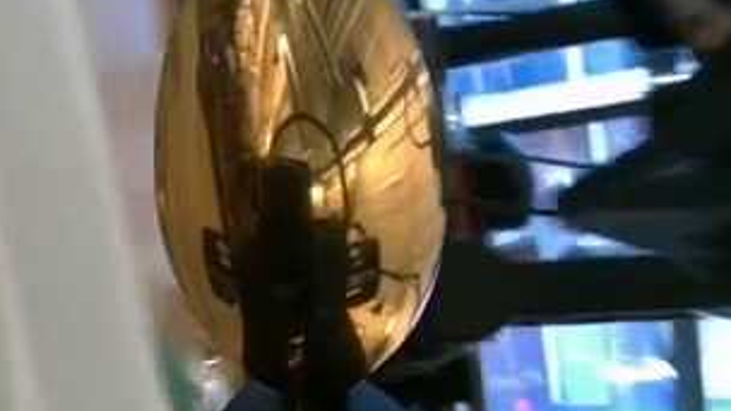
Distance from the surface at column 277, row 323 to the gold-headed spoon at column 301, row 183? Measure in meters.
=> ~0.016 metres
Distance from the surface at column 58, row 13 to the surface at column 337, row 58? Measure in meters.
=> ~0.199 metres
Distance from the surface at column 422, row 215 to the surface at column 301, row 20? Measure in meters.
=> ~0.026 metres
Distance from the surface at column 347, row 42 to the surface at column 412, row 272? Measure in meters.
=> ~0.027 metres
